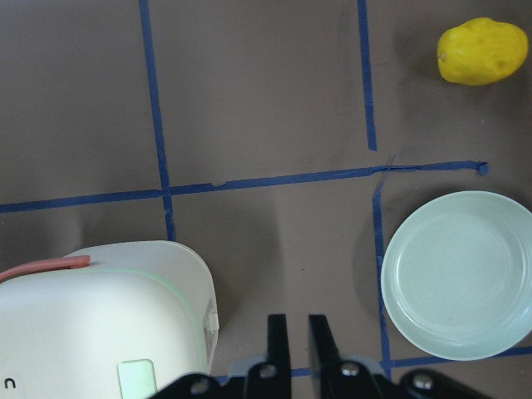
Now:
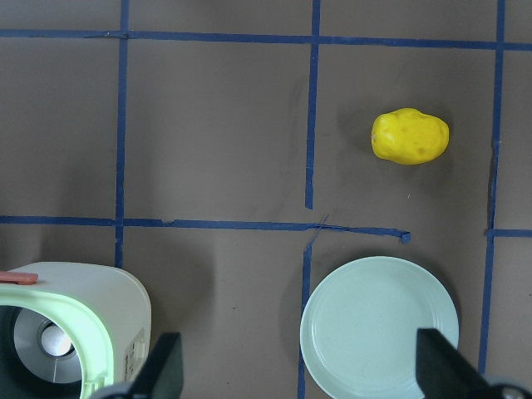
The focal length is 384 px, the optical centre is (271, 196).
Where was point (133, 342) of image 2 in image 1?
[206, 313]
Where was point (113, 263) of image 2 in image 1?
[165, 237]
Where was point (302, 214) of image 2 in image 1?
[367, 157]
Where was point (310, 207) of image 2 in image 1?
[374, 148]
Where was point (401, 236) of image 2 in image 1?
[478, 168]
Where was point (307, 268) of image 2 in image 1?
[378, 216]
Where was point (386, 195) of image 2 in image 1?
[457, 124]
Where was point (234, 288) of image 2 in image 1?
[301, 248]
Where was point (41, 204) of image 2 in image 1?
[77, 183]
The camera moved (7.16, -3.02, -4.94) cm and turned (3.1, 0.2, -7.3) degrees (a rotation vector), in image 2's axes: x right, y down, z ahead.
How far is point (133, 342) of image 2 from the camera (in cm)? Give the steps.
In image 1: (206, 313)
Lens distortion: small
With the camera's turn undone = (206, 313) rotated by (-3.1, -0.2, 7.3) degrees = (188, 327)
Parallax in x = 188 − 133 = 55 px
Pixels from centre = 188 − 271 = -83 px
Depth = (focal length × move right − pixels from centre × move ahead) / parallax = (384 × 7.16 − (-83) × (-4.94)) / 55 = (2749.44 − 410.02) / 55 = 2339.42 / 55 = 42.5 cm
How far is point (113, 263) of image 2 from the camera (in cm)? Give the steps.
In image 1: (165, 237)
Lens distortion: small
With the camera's turn undone = (165, 237) rotated by (-3.1, -0.2, 7.3) degrees = (157, 244)
Parallax in x = 157 − 113 = 44 px
Pixels from centre = 157 − 271 = -114 px
Depth = (focal length × move right − pixels from centre × move ahead) / parallax = (384 × 7.16 − (-114) × (-4.94)) / 44 = (2749.44 − 563.16) / 44 = 2186.28 / 44 = 49.7 cm
